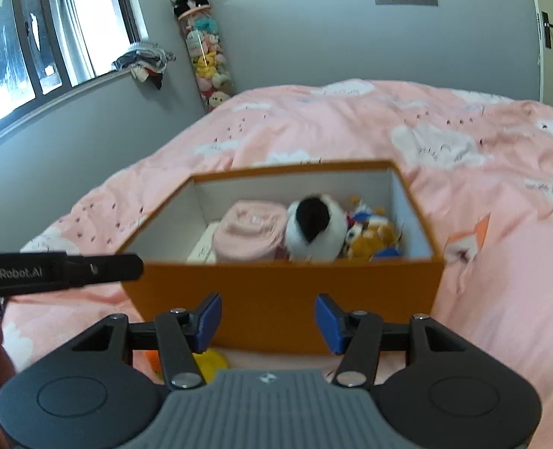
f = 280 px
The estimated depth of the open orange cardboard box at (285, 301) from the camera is 20.1 cm.
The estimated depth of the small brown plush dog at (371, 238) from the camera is 28.0 cm.
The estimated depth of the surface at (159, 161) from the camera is 71.0 cm.
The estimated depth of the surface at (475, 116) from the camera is 56.4 cm.
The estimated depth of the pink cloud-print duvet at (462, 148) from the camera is 46.0 cm.
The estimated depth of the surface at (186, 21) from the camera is 163.4 cm.
